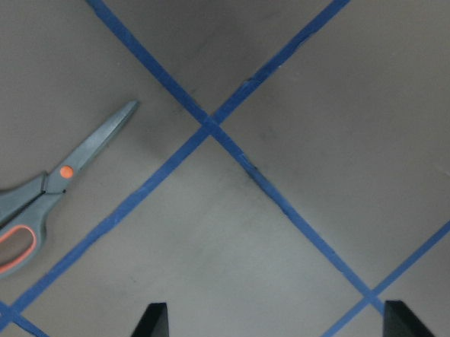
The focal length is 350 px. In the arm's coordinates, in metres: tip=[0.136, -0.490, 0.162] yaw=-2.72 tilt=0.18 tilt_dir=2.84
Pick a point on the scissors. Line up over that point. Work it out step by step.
Scissors: pixel (26, 205)
Where the gripper would land: (234, 207)
Error right in the picture: about -0.172 m
Error up in the picture: about 0.012 m
Picture right, in the arm's axes = (cos(yaw), sin(yaw)) = (cos(-2.72), sin(-2.72)) = (-0.912, -0.409)
Picture up, in the arm's axes = (-sin(yaw), cos(yaw)) = (0.409, -0.912)
Move = error right * picture right + error up * picture up = -0.172 * (-0.912, -0.409) + 0.012 * (0.409, -0.912) = (0.162, 0.059) m
Target = tip + move = (0.136, -0.490) + (0.162, 0.059) = (0.298, -0.431) m
Length of the move = sqrt(0.162^2 + 0.059^2) = 0.172 m
Lined up before the move (within 0.02 m)? 0.172 >= 0.02, so no
